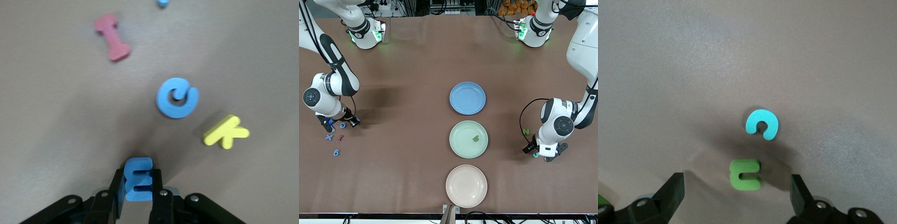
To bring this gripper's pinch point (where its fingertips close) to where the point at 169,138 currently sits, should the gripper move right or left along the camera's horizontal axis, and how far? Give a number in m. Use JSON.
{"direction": "right", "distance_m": 0.027}

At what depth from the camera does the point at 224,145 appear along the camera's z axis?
15.0 cm

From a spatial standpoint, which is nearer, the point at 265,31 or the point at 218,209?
the point at 218,209

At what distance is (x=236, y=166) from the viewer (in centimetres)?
16.0

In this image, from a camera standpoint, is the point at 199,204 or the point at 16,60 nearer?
the point at 199,204

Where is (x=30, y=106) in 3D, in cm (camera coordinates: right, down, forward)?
(-9.8, -0.5, 14.7)

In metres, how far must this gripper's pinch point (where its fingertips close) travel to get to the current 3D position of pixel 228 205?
0.087

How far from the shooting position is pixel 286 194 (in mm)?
165

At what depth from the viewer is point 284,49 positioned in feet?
0.479

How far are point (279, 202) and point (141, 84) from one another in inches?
6.56

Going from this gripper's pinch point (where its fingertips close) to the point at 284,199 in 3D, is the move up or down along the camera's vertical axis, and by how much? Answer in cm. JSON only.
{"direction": "down", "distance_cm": 2.1}

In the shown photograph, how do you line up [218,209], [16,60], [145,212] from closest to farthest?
[218,209] < [16,60] < [145,212]

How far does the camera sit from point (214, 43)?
0.472ft

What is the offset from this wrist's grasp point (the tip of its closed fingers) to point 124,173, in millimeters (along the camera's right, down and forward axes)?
(-10, -10, -17)

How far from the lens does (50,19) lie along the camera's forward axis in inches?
5.42

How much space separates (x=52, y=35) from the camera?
0.457ft

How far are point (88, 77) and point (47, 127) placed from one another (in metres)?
0.055

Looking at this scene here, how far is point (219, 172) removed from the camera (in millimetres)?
160

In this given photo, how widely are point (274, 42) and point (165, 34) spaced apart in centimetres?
8.9

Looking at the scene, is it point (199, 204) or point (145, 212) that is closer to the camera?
point (199, 204)

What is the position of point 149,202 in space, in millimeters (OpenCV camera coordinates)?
(-1, 81, 162)

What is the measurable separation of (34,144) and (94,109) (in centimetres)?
5.9

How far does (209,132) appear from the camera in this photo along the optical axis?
6.00 inches

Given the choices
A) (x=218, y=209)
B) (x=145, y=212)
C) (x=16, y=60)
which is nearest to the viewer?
(x=218, y=209)

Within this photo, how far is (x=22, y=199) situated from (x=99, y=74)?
130 mm

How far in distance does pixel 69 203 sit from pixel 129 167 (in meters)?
0.052

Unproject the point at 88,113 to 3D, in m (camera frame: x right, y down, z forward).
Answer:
(-0.051, 0.001, 0.149)
